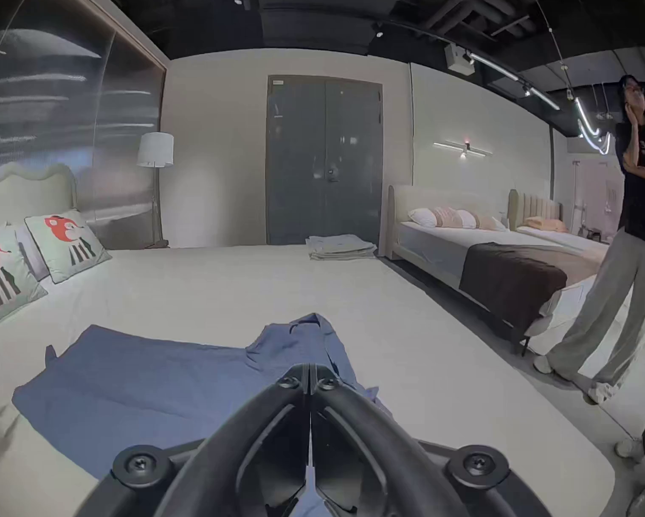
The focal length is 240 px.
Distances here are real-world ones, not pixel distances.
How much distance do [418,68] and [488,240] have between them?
2.63m

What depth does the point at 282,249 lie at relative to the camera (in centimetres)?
123.8

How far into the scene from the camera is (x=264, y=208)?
278.1cm

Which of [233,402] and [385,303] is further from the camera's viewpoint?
[385,303]

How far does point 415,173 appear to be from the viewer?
2931 mm

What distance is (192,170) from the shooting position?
2.51m

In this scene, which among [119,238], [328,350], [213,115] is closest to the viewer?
[328,350]

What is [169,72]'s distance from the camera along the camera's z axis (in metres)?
2.10

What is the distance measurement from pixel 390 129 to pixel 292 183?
145.3 centimetres

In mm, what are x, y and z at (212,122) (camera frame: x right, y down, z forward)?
(-1304, -1638, 2413)

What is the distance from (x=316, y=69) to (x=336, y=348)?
322.3cm

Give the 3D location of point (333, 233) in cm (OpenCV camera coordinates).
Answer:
(14.4, -31.6, 300.3)

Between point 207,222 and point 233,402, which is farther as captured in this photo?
point 207,222

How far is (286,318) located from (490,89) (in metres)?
4.80

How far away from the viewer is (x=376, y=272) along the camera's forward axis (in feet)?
2.95

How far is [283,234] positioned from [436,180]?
220.4 cm

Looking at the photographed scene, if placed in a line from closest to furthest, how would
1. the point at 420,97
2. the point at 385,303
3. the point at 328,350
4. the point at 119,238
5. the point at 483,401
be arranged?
the point at 483,401 < the point at 328,350 < the point at 385,303 < the point at 119,238 < the point at 420,97

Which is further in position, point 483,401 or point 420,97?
point 420,97

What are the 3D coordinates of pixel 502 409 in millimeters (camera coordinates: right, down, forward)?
(288, 236, 261)

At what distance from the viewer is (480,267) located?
4.710 ft

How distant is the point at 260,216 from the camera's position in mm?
2795

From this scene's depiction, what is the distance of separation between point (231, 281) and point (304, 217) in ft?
7.23

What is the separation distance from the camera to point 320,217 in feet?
9.58
